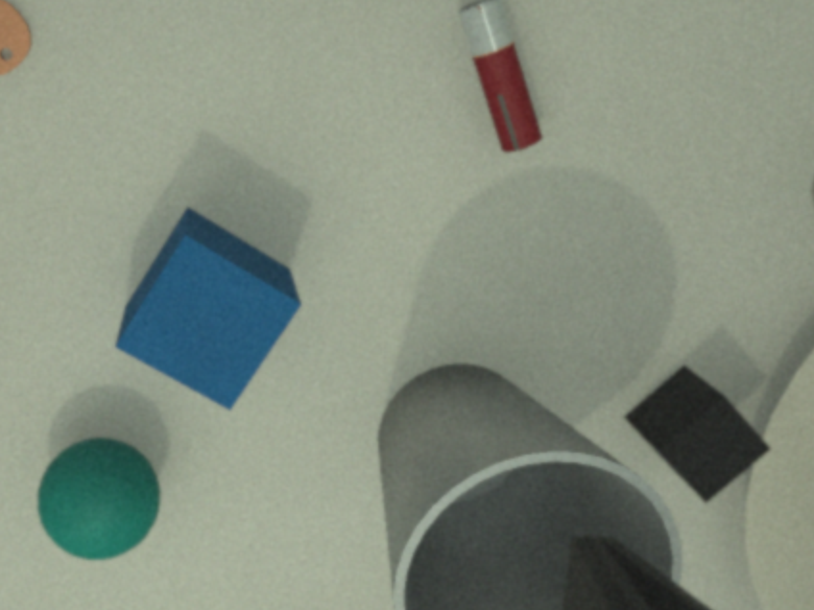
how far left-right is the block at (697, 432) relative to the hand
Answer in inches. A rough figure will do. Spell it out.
right six inches
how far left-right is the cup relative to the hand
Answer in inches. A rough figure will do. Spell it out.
right three inches
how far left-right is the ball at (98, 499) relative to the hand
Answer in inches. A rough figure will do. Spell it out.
left two inches
